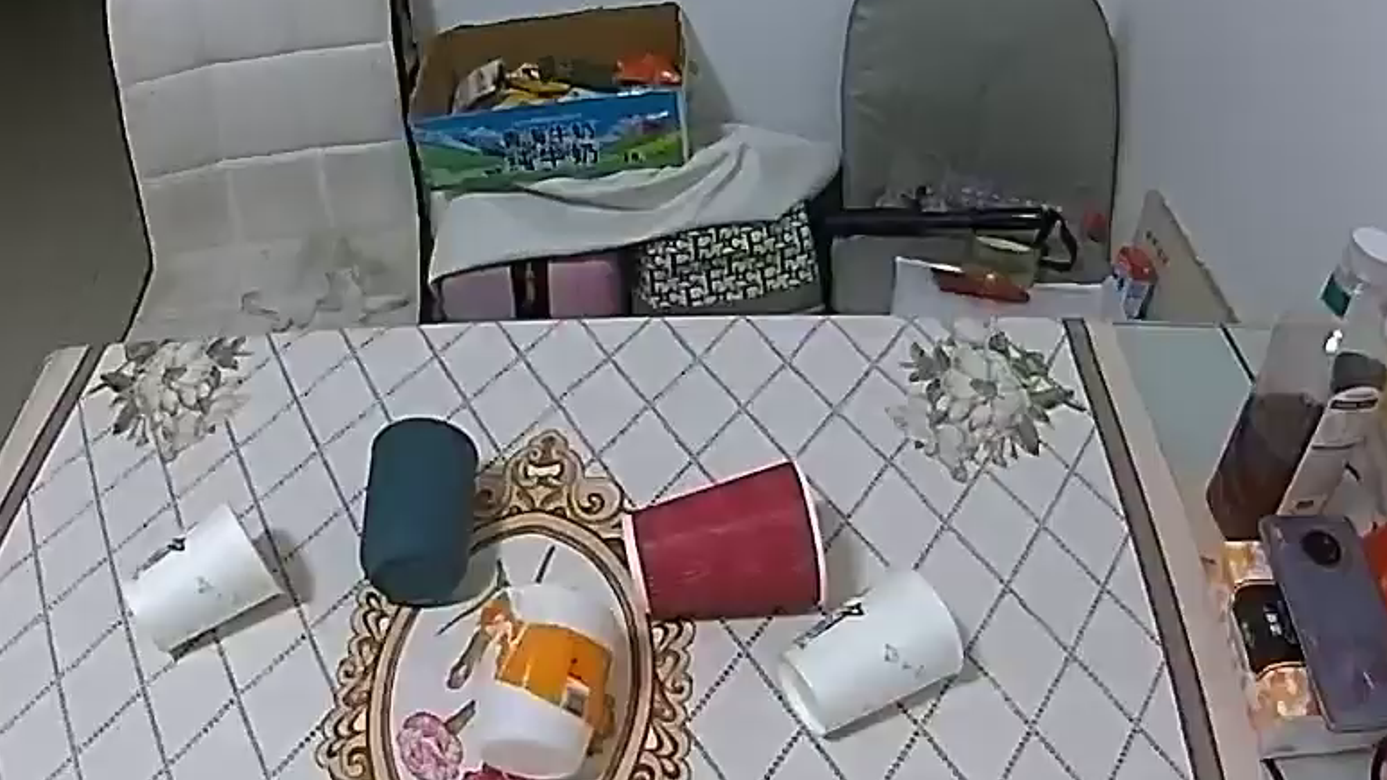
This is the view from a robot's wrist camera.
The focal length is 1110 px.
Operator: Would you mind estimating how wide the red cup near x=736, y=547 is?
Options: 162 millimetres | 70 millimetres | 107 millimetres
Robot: 107 millimetres
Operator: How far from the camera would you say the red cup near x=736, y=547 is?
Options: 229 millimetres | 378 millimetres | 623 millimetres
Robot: 623 millimetres
